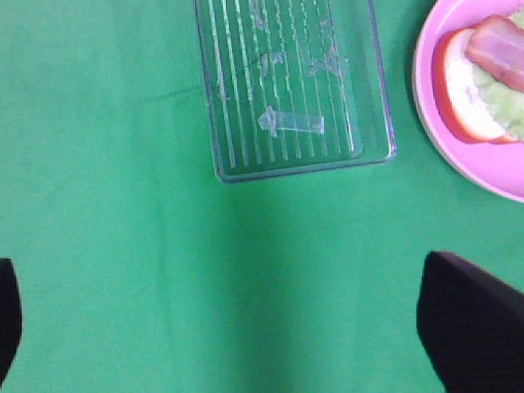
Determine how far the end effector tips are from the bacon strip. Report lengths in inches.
Distance is 14.8 inches.
